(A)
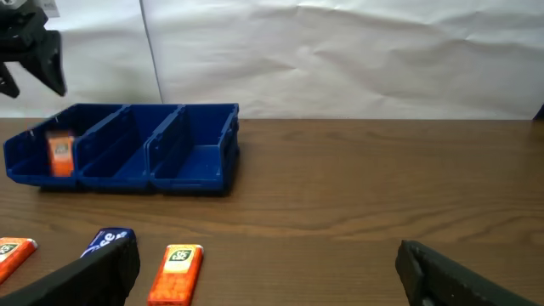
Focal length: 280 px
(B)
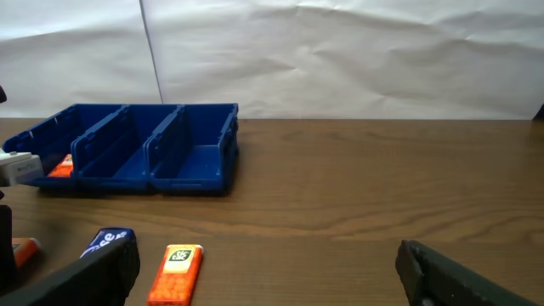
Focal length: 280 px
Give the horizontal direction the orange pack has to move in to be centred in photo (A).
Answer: right
